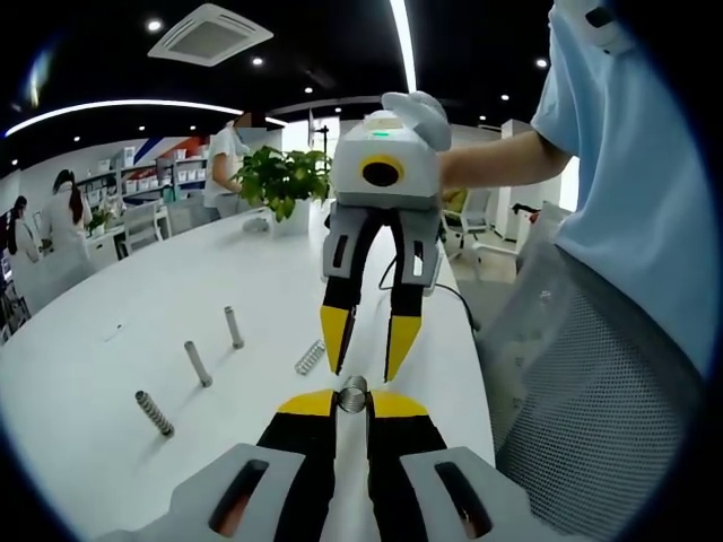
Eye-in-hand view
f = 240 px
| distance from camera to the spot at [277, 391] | 22.5cm |
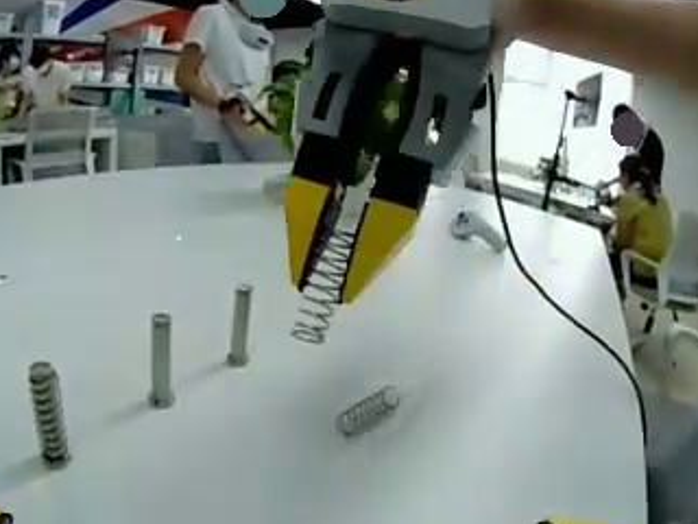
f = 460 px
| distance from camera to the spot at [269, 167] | 153.5cm |
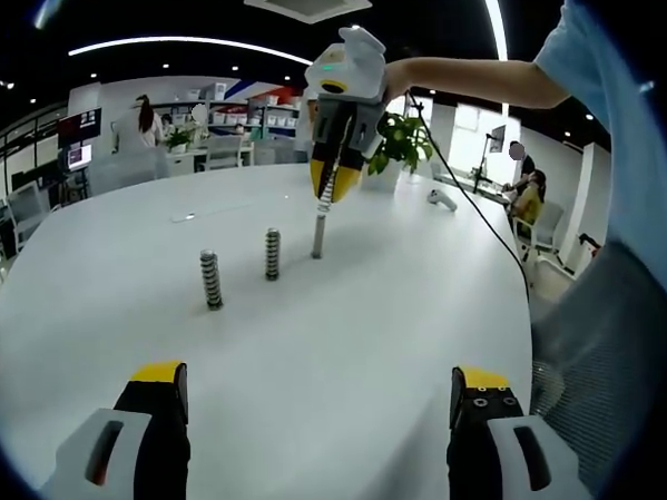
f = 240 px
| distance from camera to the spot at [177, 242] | 30.6cm |
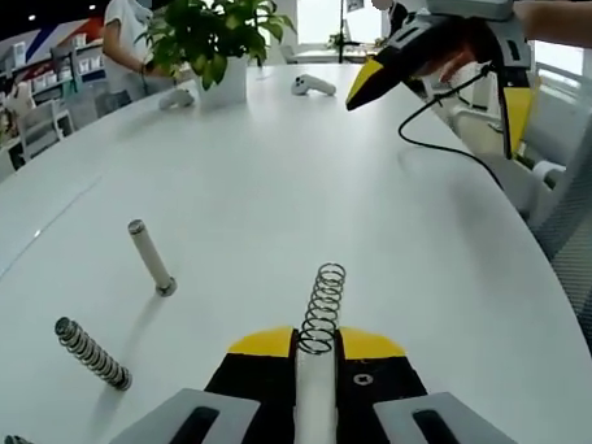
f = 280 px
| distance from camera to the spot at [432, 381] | 11.6cm |
